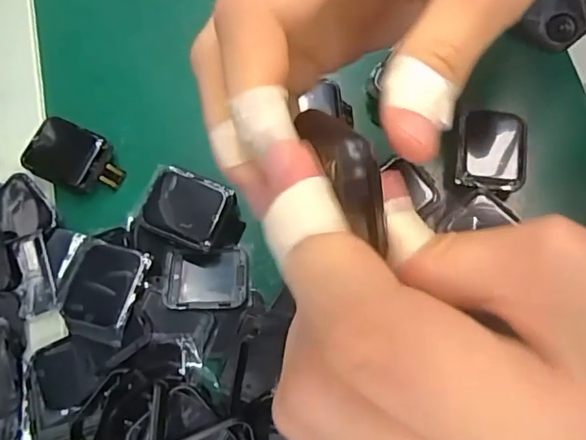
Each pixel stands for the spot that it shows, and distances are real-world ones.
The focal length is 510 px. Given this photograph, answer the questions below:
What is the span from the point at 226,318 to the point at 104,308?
2.24 inches

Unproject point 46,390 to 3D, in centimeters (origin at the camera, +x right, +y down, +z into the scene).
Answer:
(-11.4, 7.9, 25.5)

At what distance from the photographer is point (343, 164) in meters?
0.119

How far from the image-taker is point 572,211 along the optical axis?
26.0cm

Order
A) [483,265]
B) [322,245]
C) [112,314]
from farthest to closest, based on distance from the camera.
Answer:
1. [112,314]
2. [483,265]
3. [322,245]

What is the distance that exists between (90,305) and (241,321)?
72 mm

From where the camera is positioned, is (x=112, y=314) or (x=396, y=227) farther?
(x=112, y=314)

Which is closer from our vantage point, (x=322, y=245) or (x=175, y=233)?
(x=322, y=245)

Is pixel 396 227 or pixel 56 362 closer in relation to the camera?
pixel 396 227

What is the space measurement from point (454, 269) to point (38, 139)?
0.238 m

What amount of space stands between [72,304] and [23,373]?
42 mm

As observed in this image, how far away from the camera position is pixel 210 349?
10.18 inches

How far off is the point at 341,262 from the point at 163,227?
0.189 meters

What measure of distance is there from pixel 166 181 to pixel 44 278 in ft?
0.242

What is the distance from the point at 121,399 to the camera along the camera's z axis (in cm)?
24.4

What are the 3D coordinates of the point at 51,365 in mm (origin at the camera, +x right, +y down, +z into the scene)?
(-114, 69, 259)

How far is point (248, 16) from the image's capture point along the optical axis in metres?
0.117

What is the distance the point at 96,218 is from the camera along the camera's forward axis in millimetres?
282

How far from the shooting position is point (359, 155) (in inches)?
4.74

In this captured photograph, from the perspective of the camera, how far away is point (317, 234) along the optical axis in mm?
88

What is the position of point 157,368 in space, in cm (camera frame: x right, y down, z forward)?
(-6.2, 6.9, 25.2)

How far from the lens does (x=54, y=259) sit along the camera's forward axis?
0.264 metres

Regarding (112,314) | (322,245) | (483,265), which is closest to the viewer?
(322,245)
